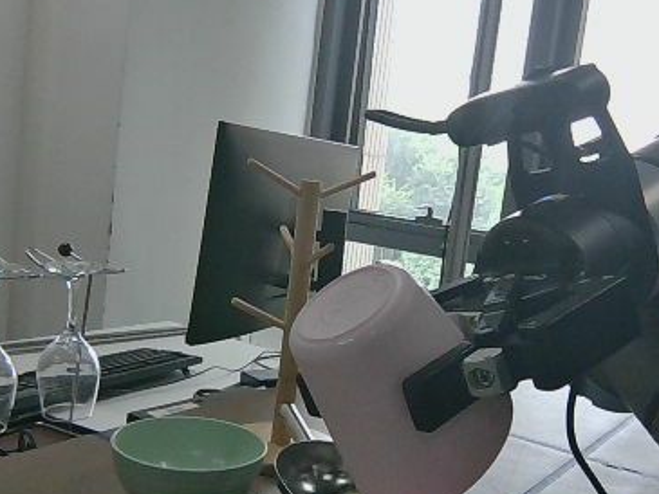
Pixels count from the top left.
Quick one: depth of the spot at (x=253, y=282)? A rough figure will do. Roughly 128 cm
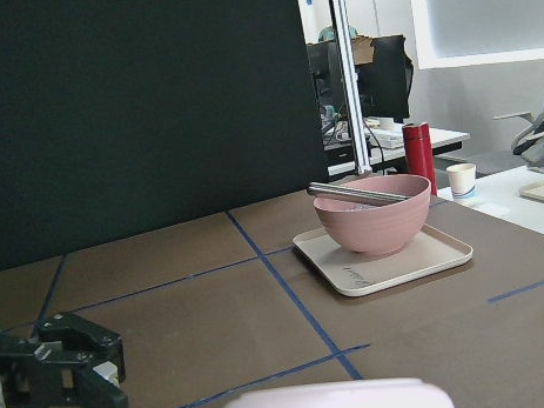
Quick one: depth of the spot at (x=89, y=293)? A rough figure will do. Roughly 102 cm
